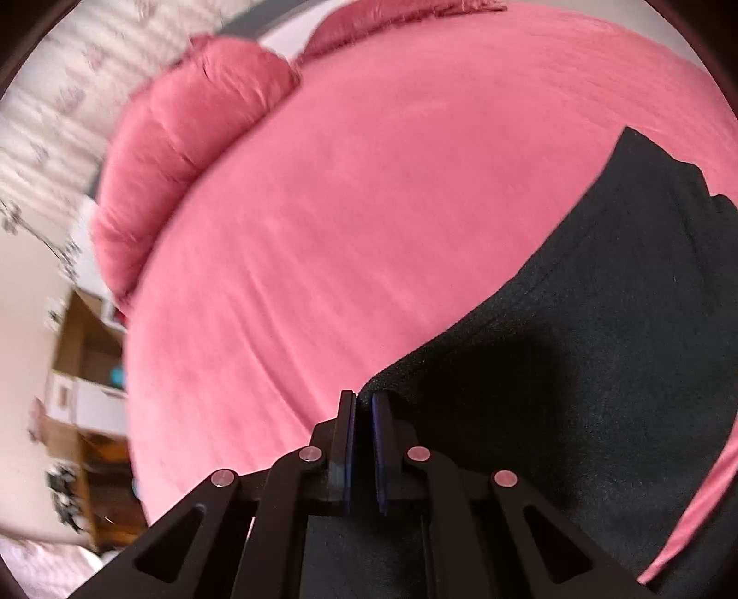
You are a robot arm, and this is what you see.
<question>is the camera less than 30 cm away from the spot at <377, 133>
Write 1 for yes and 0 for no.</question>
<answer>1</answer>
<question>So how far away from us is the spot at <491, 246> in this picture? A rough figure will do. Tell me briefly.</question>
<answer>The scene depth at the spot at <491, 246> is 13 cm.</answer>
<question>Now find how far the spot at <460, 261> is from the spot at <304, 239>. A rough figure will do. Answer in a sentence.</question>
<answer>The distance from the spot at <304, 239> to the spot at <460, 261> is 12 cm.</answer>
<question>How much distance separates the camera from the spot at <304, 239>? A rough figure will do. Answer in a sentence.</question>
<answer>By my estimate, the spot at <304, 239> is 21 cm from the camera.</answer>
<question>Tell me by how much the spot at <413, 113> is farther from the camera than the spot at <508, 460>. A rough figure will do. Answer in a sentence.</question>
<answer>The spot at <413, 113> is more remote from the camera than the spot at <508, 460> by 10 cm.</answer>
